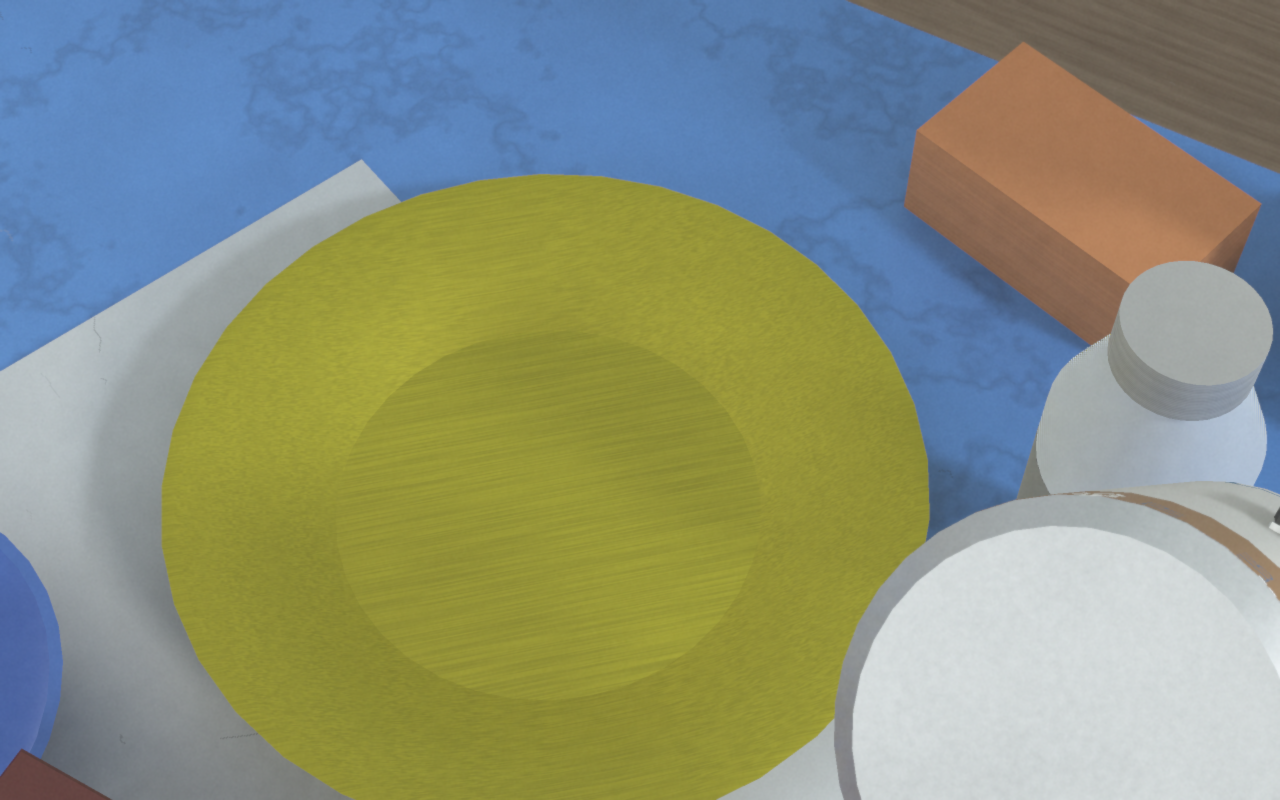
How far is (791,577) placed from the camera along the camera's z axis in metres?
0.511

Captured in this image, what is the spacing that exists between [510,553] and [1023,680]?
26.2 cm

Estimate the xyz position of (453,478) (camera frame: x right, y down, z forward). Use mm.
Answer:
(-48, 20, 532)

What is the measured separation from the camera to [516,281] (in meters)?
0.559

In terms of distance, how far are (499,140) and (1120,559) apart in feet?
1.182

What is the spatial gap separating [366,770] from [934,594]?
9.05 inches

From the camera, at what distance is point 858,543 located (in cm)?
50.9

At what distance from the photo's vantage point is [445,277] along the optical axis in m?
0.557

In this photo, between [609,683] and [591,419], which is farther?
[591,419]

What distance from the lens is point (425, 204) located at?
560 millimetres

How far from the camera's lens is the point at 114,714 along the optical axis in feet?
1.644

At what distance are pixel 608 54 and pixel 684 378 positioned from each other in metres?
0.120

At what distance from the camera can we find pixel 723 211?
55.8 cm

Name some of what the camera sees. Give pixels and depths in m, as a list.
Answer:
- block [1067,192]: 0.545 m

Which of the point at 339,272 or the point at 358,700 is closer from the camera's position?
the point at 358,700

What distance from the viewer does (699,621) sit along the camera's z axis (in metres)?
0.510

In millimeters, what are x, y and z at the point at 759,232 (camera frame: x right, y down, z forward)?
(32, -45, 555)

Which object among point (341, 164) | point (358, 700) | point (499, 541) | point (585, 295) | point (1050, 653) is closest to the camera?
point (1050, 653)
